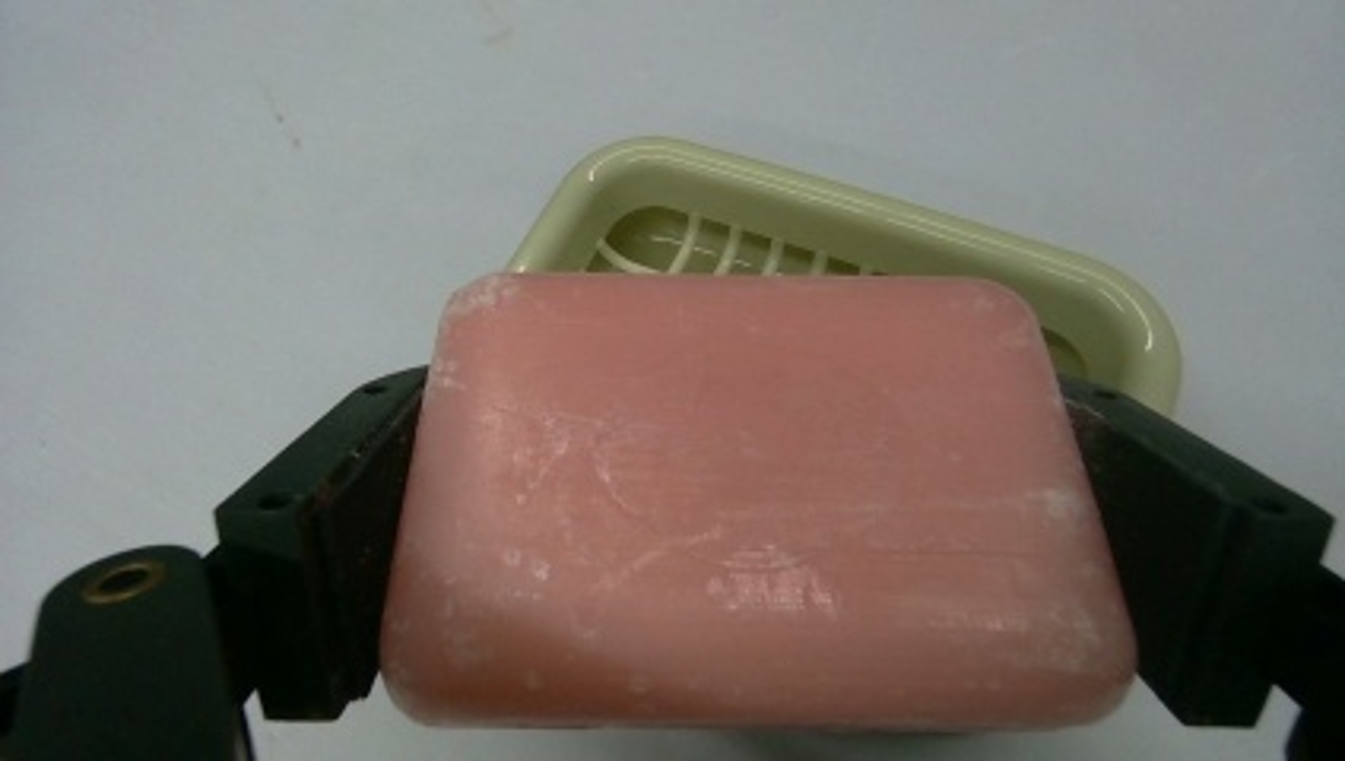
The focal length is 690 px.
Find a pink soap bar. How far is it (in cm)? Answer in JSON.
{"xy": [753, 527], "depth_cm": 6.9}
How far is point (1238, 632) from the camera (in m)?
0.07
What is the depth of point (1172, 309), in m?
0.15
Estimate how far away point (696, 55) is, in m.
0.20
